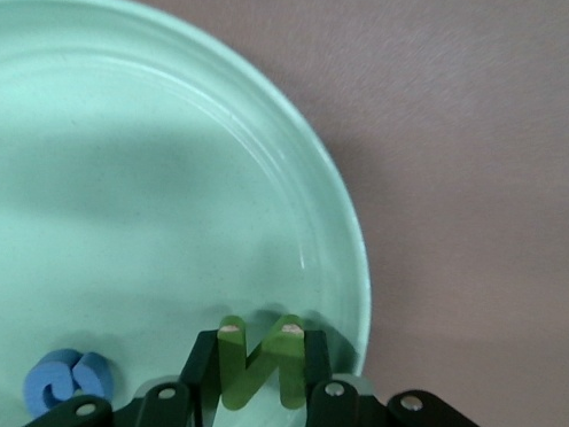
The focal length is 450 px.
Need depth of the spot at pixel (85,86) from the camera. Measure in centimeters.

14.7 cm

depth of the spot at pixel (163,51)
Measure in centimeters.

13.8 cm

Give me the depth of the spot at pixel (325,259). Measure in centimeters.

15.2 cm

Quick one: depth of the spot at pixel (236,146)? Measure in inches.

5.9 in

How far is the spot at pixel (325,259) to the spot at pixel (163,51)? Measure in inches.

3.4 in

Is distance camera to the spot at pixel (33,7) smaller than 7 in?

yes

